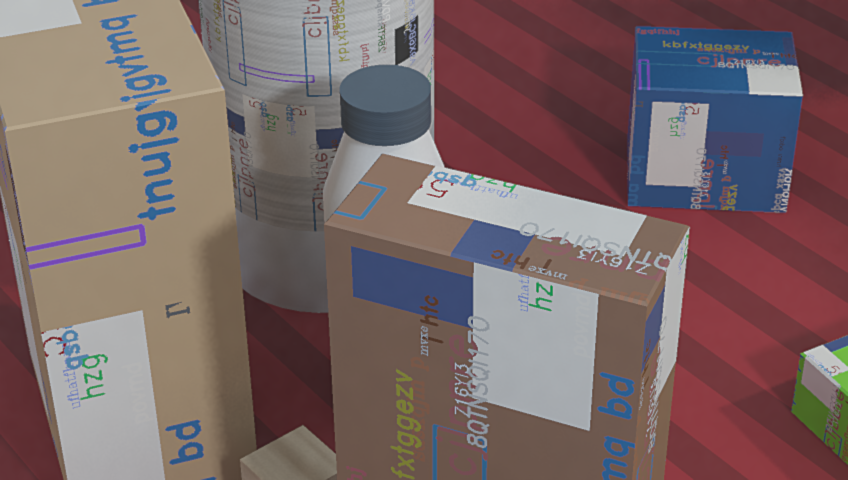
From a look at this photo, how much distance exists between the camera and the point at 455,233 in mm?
460

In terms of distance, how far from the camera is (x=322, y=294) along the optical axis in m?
0.685

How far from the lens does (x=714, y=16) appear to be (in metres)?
0.880

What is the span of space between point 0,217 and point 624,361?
37.9cm

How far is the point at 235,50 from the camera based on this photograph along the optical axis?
63.1cm

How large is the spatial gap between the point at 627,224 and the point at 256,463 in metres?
0.182

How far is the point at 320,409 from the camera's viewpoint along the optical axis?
2.116 feet

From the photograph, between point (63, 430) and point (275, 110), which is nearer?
point (63, 430)

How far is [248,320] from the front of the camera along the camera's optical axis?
0.687 m

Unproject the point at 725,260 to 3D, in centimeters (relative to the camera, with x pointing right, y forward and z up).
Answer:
(12.4, 71.6, -0.8)

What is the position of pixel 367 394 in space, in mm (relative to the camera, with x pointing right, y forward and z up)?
(-16, 495, -44)

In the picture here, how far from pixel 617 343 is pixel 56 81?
193 millimetres

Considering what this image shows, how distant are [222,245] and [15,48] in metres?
0.088

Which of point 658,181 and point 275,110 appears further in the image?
point 658,181

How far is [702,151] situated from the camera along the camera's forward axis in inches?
28.62

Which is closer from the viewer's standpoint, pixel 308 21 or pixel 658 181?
pixel 308 21

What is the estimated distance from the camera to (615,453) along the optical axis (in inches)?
18.43
